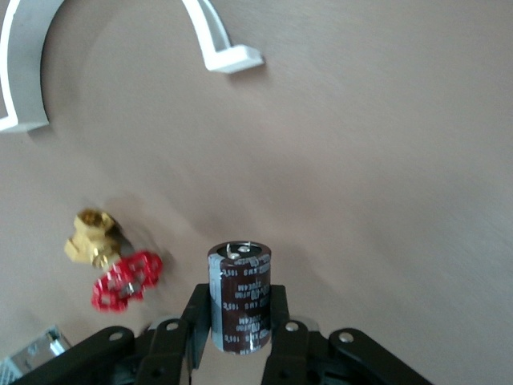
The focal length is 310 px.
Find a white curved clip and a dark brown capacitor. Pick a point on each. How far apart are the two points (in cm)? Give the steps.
White curved clip: at (221, 58), depth ≈ 16.8 cm
Dark brown capacitor: at (239, 265), depth ≈ 13.8 cm
Offset in the image plane ≈ 10.6 cm
Depth offset = 16.8 - 13.8 = 3.0 cm
Straight-line distance = √(offset in the image plane² + depth offset²) = √(10.6² + 3.0²) = 11.0 cm
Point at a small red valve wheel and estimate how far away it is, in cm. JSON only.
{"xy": [134, 273], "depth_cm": 20.4}
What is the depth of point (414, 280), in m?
0.191
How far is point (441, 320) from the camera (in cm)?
19.2
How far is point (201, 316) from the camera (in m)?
0.136
